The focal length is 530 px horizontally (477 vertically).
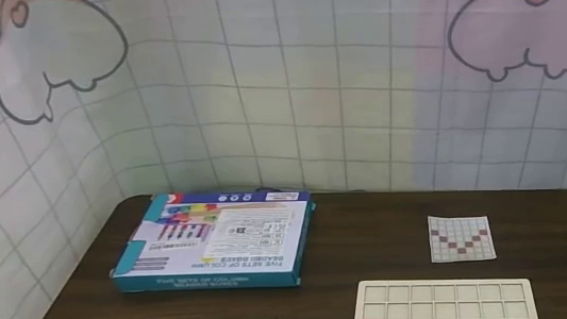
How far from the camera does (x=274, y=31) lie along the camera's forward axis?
698mm

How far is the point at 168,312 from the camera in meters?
0.718

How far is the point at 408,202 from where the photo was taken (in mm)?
821

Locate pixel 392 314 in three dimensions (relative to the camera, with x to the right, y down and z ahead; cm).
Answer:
(12.9, 21.2, 64.2)

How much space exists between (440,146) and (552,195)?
0.215 metres

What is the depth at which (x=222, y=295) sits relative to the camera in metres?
0.733

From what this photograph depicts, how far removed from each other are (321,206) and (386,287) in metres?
0.225

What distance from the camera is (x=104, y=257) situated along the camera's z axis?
81.1 centimetres

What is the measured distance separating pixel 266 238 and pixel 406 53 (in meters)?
0.334

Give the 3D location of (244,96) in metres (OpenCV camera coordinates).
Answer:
(-0.052, -0.099, 0.788)

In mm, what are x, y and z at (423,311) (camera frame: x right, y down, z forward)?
(168, 210, 635)

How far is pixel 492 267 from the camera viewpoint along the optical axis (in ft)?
2.225

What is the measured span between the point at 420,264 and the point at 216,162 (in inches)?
14.62

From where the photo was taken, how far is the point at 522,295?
2.041 feet

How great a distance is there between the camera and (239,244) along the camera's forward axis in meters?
0.751

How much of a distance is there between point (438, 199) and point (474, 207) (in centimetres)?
6.1

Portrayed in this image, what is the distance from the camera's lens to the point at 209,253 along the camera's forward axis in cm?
75.0
